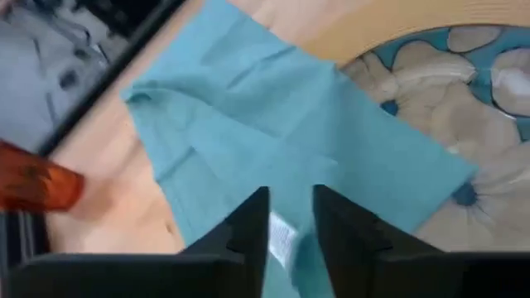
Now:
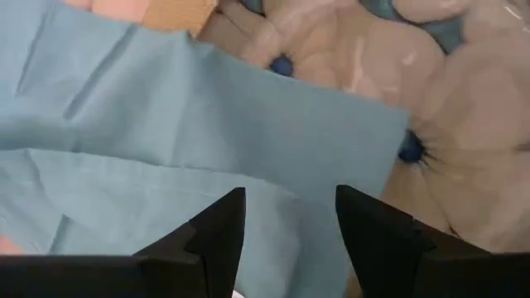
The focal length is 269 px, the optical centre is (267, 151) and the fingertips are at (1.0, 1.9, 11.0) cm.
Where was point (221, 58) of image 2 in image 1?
[351, 87]
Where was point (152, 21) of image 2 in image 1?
[310, 48]
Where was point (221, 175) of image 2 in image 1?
[318, 156]
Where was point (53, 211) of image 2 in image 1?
[184, 141]
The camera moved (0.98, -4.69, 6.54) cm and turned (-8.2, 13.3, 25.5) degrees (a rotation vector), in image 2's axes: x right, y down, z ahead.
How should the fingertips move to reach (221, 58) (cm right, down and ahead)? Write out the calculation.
In image 1: (351, 87)
Lens distortion: small
With the camera's turn undone = (351, 87) rotated by (8.2, -13.3, -25.5) degrees = (246, 31)
Shift in y = 31 - 58 = -27 px
Pixels from centre = 31 - 151 = -120 px
Depth = (focal length * move down - pixels from centre * move ahead) / shift = (269 * (-4.69) - (-120) * 6.54) / (-27) = (-1261.61 - (-784.8)) / (-27) = -476.81 / (-27) = 17.7 cm
Right of the camera = (x - centre x) * depth / focal length = (221 - 267) * 17.7 / 269 = -3.0 cm
Down from the camera = (y - centre y) * depth / focal length = (58 - 151) * 17.7 / 269 = -6.1 cm
Offset = (right, down, depth) - fingertips = (-3.0, -6.1, 17.7) - (1.0, 1.9, 11.0) = (-4.0, -8.0, 6.7) cm
Between the fingers? no
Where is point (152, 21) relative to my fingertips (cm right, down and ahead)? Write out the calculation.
In image 1: (310, 48)
Lens distortion: small
With the camera's turn undone = (310, 48) rotated by (8.2, -13.3, -25.5) degrees = (188, 6)
Shift in x = 188 - 152 = 36 px
Pixels from centre = 188 - 267 = -79 px
Depth = (focal length * move right - pixels from centre * move ahead) / shift = (269 * 0.98 - (-79) * 6.54) / 36 = (263.62 - (-516.66)) / 36 = 780.28 / 36 = 21.7 cm
Right of the camera ~ -9.3 cm
Down from the camera ~ -10.7 cm
Offset = (right, down, depth) - fingertips = (-9.3, -10.7, 21.7) - (1.0, 1.9, 11.0) = (-10.3, -12.6, 10.7) cm
Between the fingers? no
